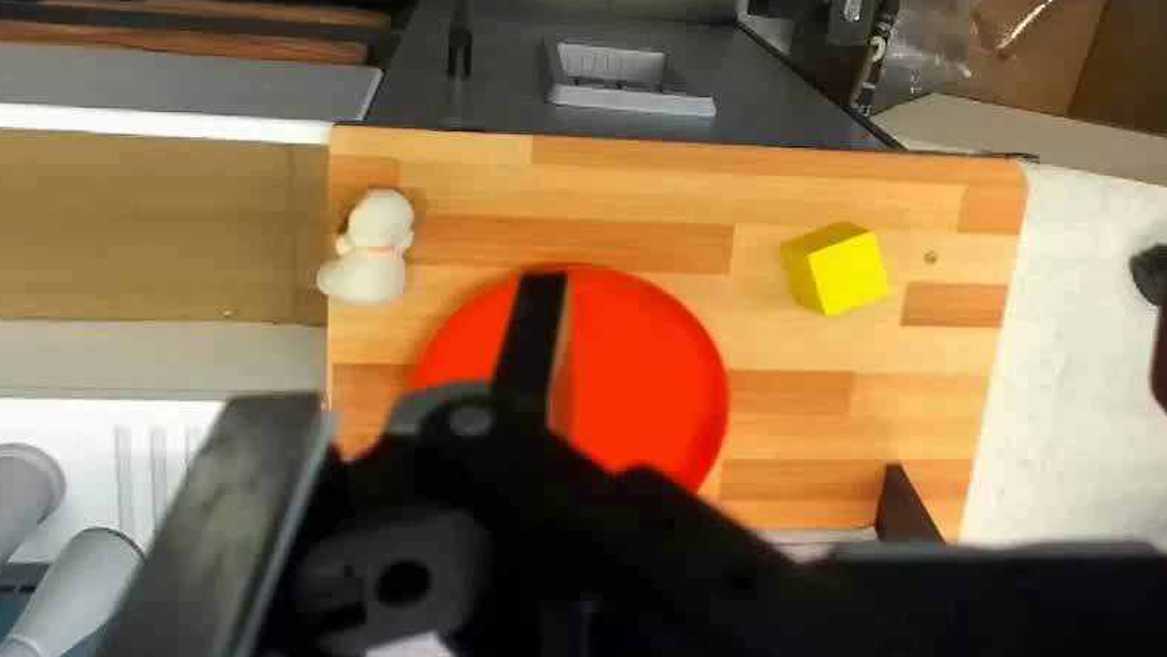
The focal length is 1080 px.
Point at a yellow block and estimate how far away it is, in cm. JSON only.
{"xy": [834, 259], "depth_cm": 58.1}
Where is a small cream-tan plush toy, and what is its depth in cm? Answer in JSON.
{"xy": [362, 278], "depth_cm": 53.4}
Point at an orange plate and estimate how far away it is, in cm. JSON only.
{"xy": [636, 399], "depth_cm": 61.7}
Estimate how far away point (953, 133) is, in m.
0.759
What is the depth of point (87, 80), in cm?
60.4
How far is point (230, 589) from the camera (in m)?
0.088
